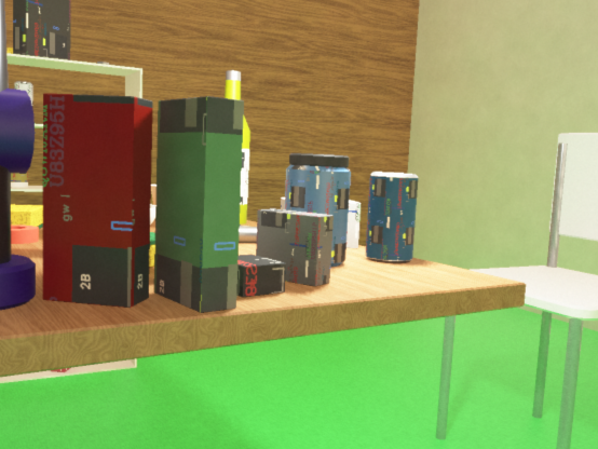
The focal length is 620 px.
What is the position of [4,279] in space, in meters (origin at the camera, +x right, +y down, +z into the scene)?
(-0.239, 0.044, 0.505)

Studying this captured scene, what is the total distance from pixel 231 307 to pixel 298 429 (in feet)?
4.143

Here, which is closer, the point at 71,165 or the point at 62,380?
the point at 71,165

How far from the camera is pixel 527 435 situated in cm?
174.4

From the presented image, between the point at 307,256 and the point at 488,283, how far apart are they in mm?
229

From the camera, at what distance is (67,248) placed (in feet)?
1.774

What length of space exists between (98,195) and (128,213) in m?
0.030

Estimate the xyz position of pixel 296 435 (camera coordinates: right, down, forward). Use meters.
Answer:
(-0.007, 0.568, 1.671)

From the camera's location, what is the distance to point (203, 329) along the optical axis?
524mm

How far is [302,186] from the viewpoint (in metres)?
0.778

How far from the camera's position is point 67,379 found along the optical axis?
1996mm

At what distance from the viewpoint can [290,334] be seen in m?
0.574

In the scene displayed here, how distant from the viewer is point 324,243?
673mm

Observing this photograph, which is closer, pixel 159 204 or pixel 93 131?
pixel 93 131

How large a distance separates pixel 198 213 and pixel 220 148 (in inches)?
2.28

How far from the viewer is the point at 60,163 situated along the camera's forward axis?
534 millimetres

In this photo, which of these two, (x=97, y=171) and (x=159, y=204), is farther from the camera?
(x=159, y=204)
